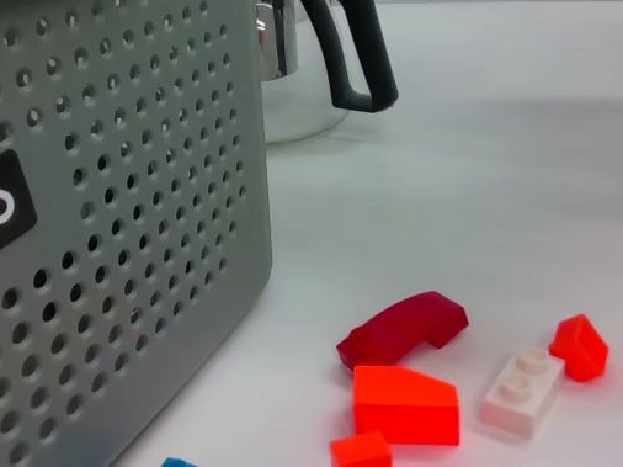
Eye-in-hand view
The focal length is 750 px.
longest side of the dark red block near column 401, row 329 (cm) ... 5.1
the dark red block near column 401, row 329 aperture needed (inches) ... 0.7
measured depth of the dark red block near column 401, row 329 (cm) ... 27.2
